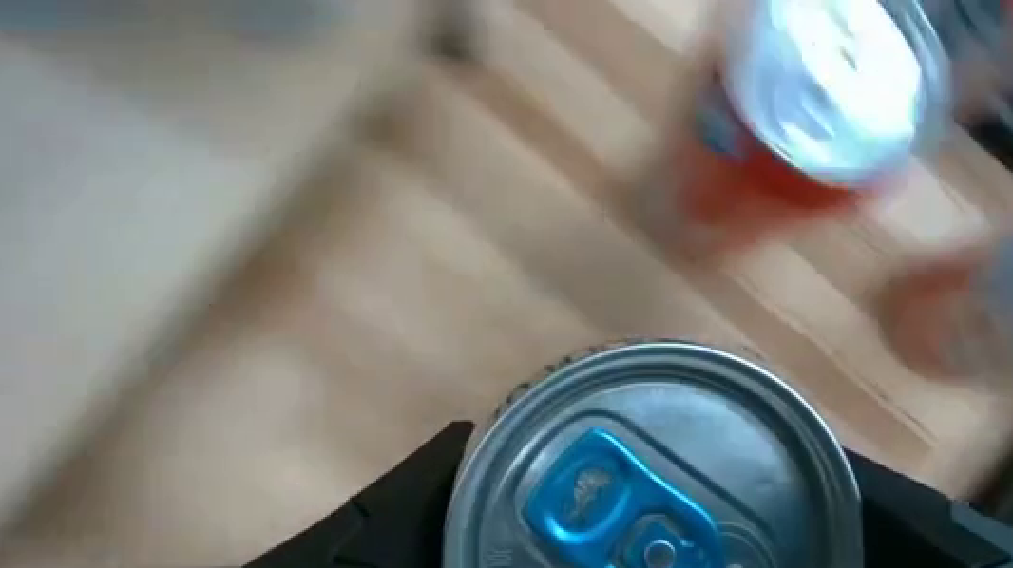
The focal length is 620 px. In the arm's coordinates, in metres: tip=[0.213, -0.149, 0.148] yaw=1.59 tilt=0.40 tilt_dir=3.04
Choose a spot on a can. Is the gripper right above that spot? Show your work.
Can: pixel (652, 534)
Where the gripper would land: (645, 446)
Gap right in the image ≈ -0.004 m
Gap up in the image ≈ -0.007 m
Image right, in the arm's axes = (cos(yaw), sin(yaw)) = (cos(1.59), sin(1.59)) = (-0.019, 1.000)
Image up, in the arm's axes = (-sin(yaw), cos(yaw)) = (-1.000, -0.019)
Move = gap right × image right + gap up × image up = -0.004 × (-0.019, 1.000) + (-0.007) × (-1.000, -0.019) = (0.007, -0.004) m
Target = tip + move = (0.213, -0.149) + (0.007, -0.004) = (0.220, -0.153) m
Length of the move = √(0.007² + (-0.004)²) = 0.008 m
Lined up (within 0.02 m)? 0.008 < 0.02, so yes
